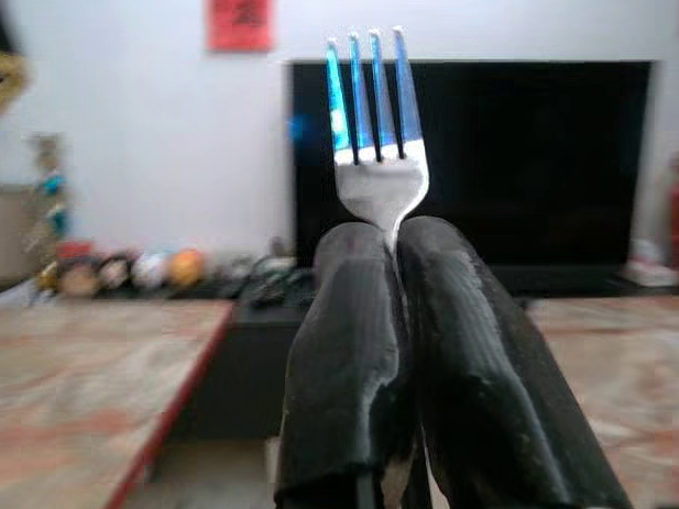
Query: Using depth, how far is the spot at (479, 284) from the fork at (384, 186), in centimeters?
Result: 4.8 centimeters
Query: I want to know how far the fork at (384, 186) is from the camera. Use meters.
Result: 0.110 meters
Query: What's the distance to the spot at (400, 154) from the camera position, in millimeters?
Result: 116 millimeters
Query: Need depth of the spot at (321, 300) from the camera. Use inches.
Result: 2.7 inches
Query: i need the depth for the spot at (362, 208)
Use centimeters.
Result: 10.8 centimeters
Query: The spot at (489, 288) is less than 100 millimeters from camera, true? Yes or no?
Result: yes
